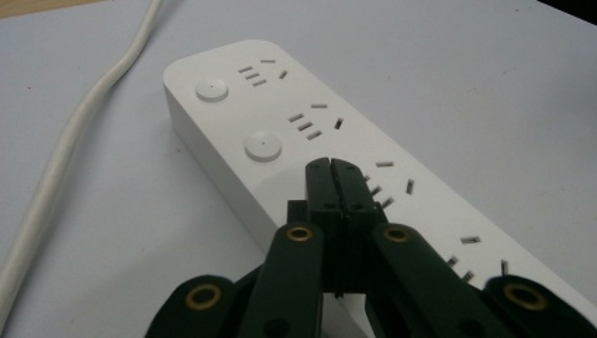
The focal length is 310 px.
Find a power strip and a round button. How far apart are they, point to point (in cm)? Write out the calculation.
Power strip: pixel (262, 120), depth ≈ 13.3 cm
Round button: pixel (210, 89), depth ≈ 13.9 cm
Gap across the image ≈ 2.9 cm
Depth gap = 13.9 - 13.3 = 0.6 cm
Straight-line distance = sqrt(gap across the image^2 + depth gap^2) = sqrt(2.9^2 + 0.6^2) = 3.0 cm
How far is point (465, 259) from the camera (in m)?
0.10
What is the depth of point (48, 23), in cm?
21.2
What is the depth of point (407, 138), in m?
0.18
